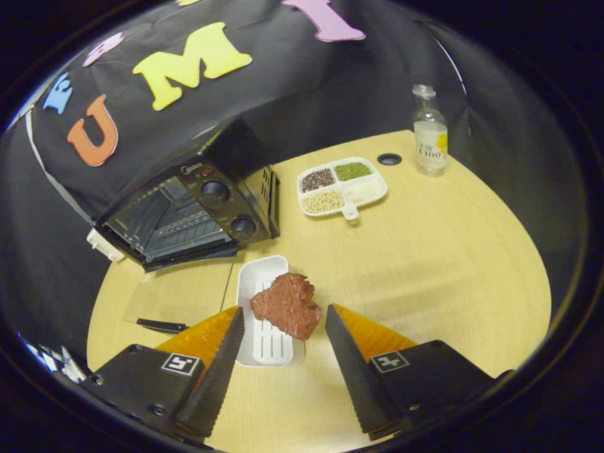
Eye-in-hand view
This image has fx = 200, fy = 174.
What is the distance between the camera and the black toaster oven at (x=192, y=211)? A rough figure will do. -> 16 in
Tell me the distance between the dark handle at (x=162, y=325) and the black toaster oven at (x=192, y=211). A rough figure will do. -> 11 in
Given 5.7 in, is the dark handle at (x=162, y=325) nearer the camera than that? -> no
